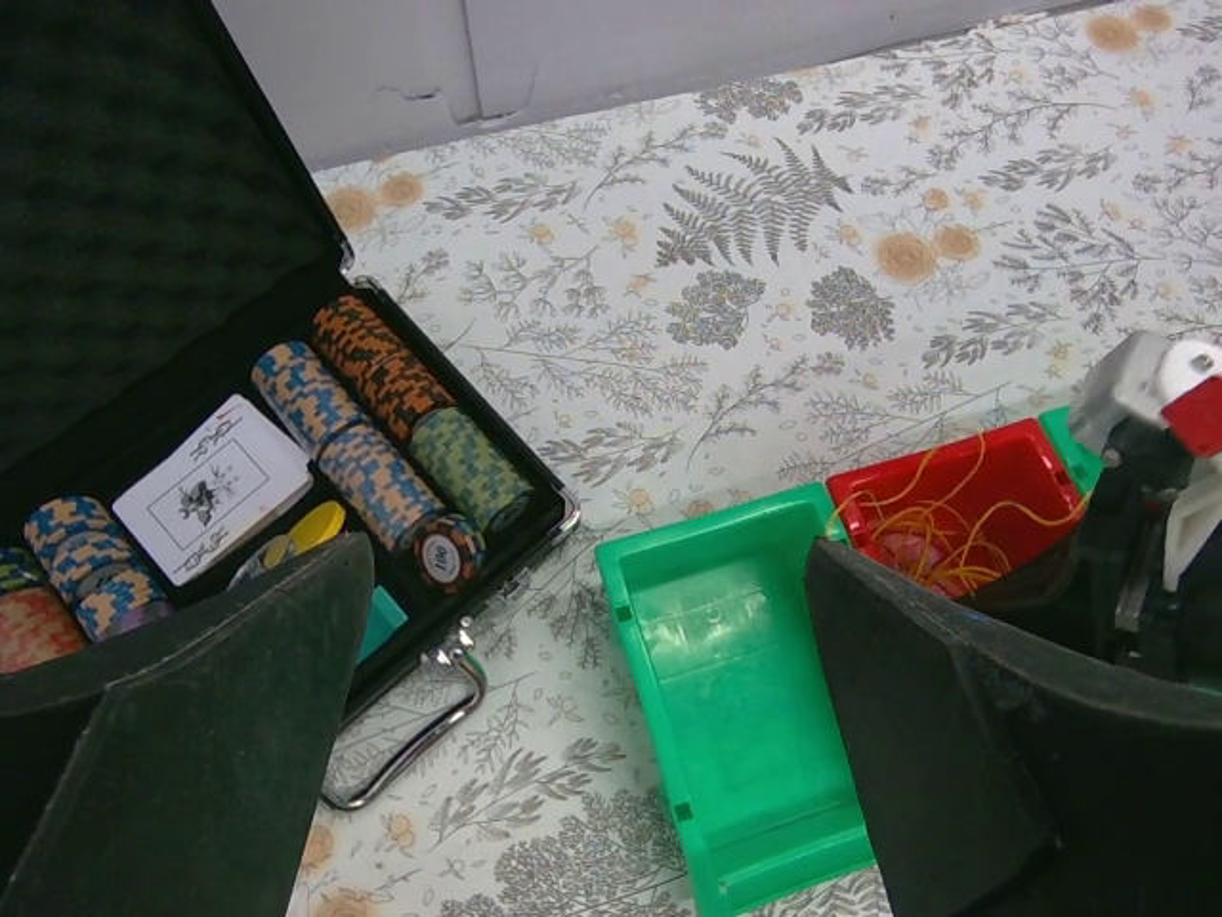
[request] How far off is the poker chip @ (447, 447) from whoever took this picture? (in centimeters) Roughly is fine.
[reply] The depth is 41 centimeters.
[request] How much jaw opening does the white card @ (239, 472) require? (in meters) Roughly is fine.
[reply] Roughly 0.09 meters.
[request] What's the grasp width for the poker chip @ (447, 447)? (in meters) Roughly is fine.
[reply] 0.04 meters or so.
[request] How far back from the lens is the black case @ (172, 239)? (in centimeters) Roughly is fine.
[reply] Roughly 39 centimeters.
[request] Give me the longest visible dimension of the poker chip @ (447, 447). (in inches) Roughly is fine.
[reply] I make the poker chip @ (447, 447) about 3 inches.
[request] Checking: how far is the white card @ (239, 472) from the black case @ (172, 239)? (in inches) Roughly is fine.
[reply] Around 5 inches, point to point.
